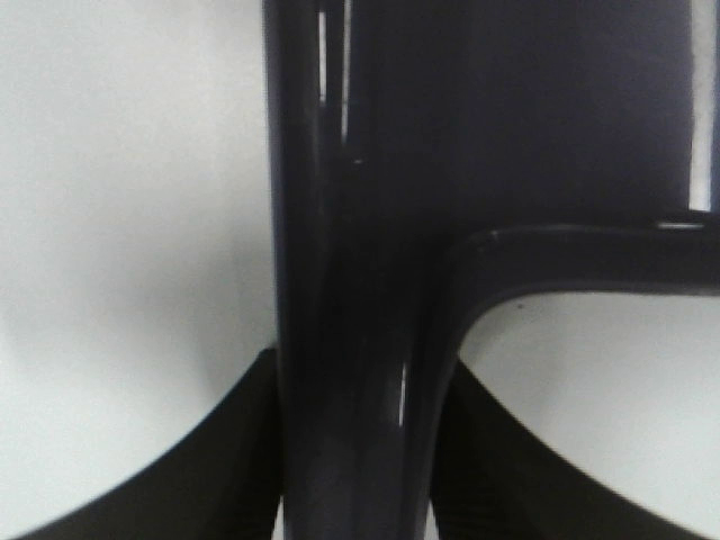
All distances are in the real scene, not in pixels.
est. distance the point at (329, 188) to the point at (278, 461):
0.052 metres
depth of the point at (398, 204):
0.109 metres
est. distance the point at (398, 204) to the point at (198, 460):
0.058 metres
3D dist the point at (191, 300) to the point at (233, 401):
0.033 metres
range to the point at (198, 460):
0.076 metres
